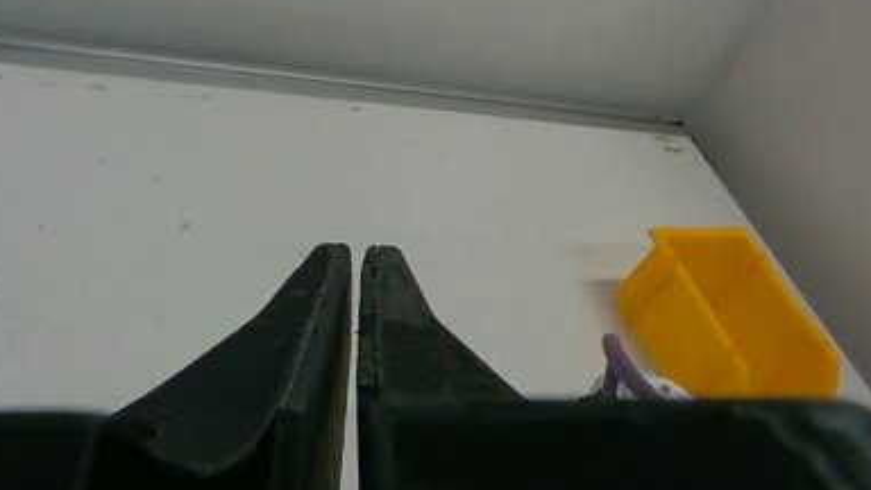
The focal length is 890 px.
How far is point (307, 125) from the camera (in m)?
0.749
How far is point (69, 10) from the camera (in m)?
0.724
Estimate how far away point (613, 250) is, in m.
0.779
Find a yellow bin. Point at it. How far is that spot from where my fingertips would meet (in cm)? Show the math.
Where the fingertips would meet: pixel (354, 262), depth ~ 14.9 cm
Yellow bin: pixel (774, 345), depth ~ 74.5 cm
Forward = object depth - fingertip depth = 74.5 - 14.9 = 59.6 cm
Right of the fingertips ~ 33.2 cm
Down from the fingertips ~ 13.7 cm
Total distance = sqrt(forward**2 + right**2 + down**2) = sqrt(59.6**2 + 33.2**2 + 13.7**2) = 69.6 cm
